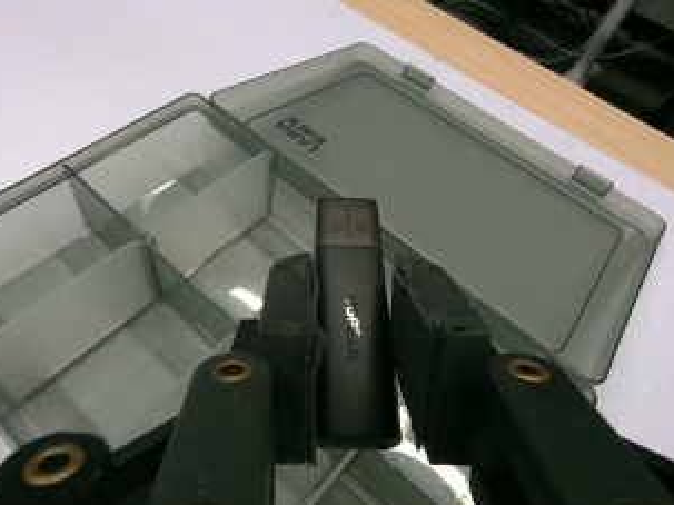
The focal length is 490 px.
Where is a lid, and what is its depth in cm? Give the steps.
Pixel: (514, 216)
Edges: (250, 80), (630, 308)
Span in the image = sqrt((630 - 250)^2 + (308 - 80)^2) = 443 px
True span ≈ 21.2 cm
Distance = focal length * true span / span in the image = 490 * 21.2 / 443 = 23.4 cm
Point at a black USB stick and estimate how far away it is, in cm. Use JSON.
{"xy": [357, 406], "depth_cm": 8.4}
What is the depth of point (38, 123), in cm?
24.4
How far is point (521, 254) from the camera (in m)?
0.232
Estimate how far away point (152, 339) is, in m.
0.187
